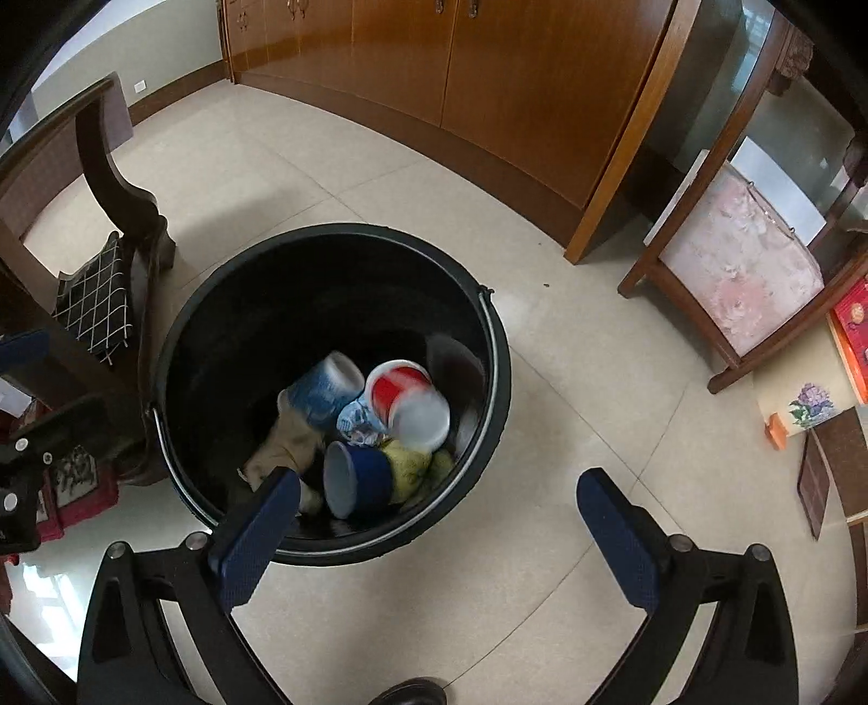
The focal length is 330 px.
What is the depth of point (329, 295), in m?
0.290
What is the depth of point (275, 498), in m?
0.087
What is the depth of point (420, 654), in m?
0.300
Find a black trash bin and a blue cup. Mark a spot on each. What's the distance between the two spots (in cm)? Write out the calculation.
Black trash bin: pixel (369, 292), depth ≈ 29.0 cm
Blue cup: pixel (332, 383), depth ≈ 31.4 cm
Offset across the image ≈ 9.2 cm
Depth offset = 31.4 − 29.0 = 2.4 cm
Distance = √(offset across the image² + depth offset²) = √(9.2² + 2.4²) = 9.5 cm
